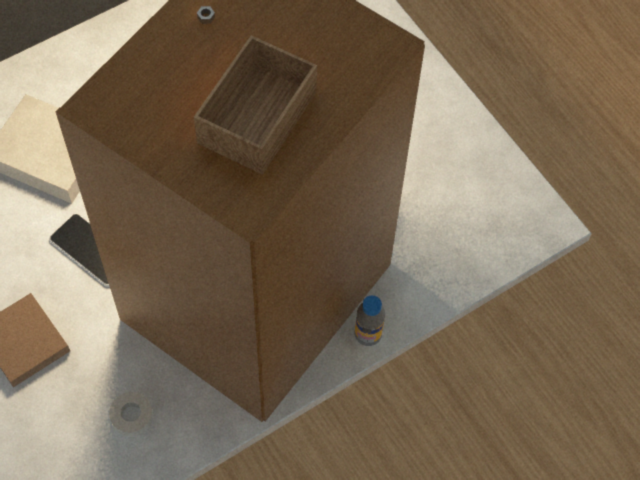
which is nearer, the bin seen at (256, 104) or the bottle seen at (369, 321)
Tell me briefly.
The bin sits closer.

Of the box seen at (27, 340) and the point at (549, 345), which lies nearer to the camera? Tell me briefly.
The box seen at (27, 340) sits closer.

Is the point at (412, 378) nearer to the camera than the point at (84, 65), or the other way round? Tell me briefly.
The point at (84, 65), by the look of it.

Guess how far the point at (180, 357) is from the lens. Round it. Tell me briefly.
Close to 2.0m.

